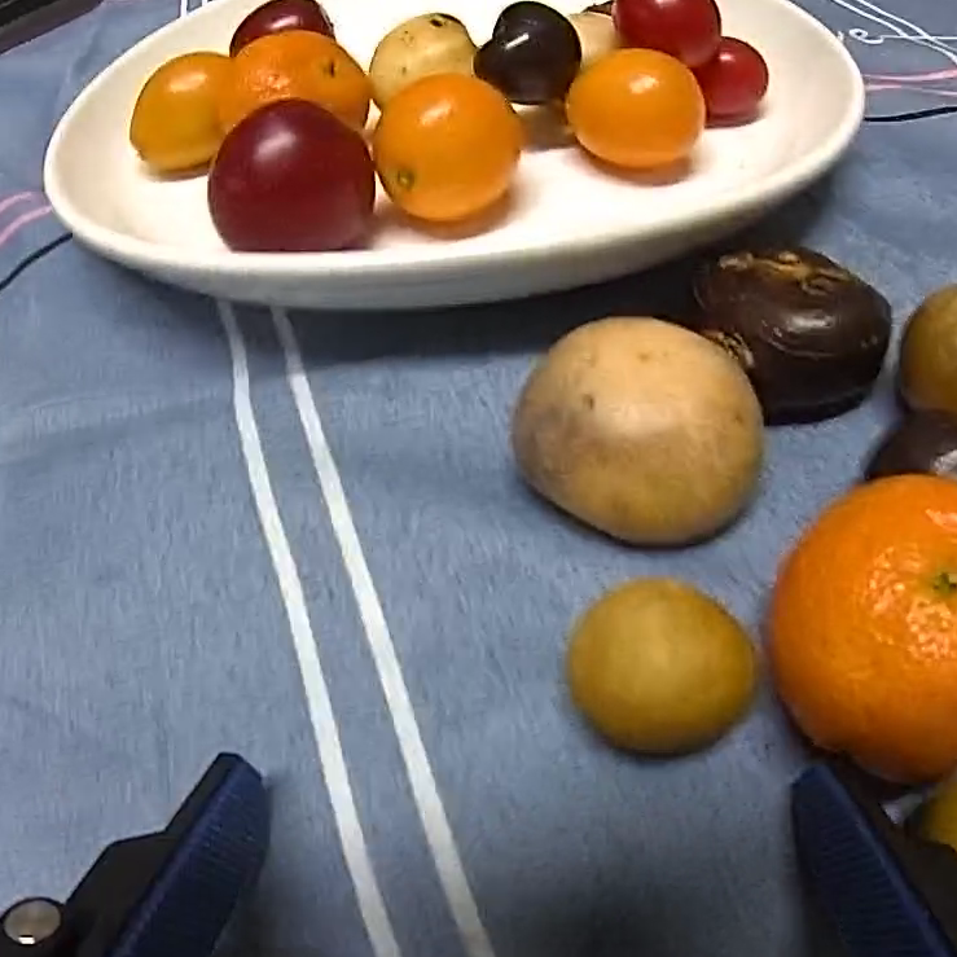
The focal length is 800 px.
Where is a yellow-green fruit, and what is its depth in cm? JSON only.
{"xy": [661, 668], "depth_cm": 11.0}
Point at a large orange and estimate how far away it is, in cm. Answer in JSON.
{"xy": [913, 605], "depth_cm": 9.7}
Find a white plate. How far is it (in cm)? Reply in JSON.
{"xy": [567, 242], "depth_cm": 14.4}
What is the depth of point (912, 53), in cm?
26.9
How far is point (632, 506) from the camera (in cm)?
13.4
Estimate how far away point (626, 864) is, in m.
0.11
